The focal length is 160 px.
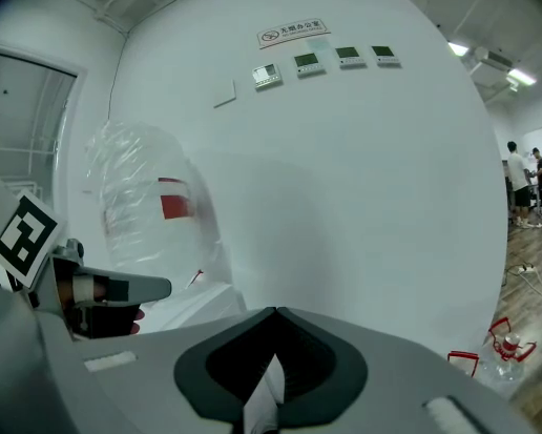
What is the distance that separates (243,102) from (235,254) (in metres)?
0.460

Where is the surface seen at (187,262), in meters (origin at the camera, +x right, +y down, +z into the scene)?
(-0.204, 0.106, 0.354)

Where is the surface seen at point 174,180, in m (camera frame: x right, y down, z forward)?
(-0.234, -0.093, 0.358)

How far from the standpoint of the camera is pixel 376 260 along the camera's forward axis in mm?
349

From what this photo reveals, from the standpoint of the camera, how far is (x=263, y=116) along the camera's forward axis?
417mm

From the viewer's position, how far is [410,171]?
1.032ft

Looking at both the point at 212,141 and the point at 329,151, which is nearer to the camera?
the point at 329,151

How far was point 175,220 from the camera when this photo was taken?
33.9 cm

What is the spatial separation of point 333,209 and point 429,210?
26.2 cm

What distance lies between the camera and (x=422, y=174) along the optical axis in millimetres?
304

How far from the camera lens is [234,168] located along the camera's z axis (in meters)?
0.448

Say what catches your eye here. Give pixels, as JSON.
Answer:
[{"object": "ceiling light", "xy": [518, 77]}]

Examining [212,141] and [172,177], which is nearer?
[172,177]

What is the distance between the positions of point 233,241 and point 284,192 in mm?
203

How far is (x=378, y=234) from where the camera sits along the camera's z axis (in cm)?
34.6

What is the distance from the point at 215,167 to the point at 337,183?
1.146ft

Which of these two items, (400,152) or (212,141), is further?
(212,141)

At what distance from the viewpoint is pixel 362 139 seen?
34.7cm
